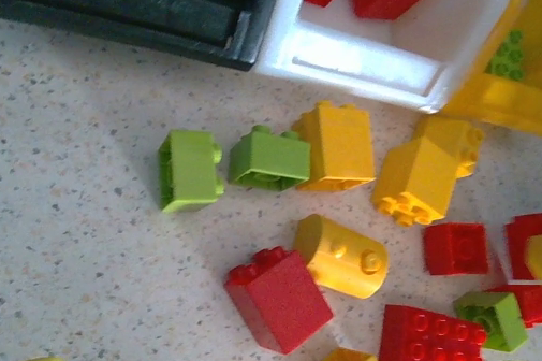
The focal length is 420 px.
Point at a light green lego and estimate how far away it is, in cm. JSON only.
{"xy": [267, 161], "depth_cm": 19.7}
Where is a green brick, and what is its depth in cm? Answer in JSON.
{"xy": [494, 309], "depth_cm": 25.3}
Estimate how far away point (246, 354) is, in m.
0.214
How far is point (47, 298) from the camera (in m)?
0.180
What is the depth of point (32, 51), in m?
0.189
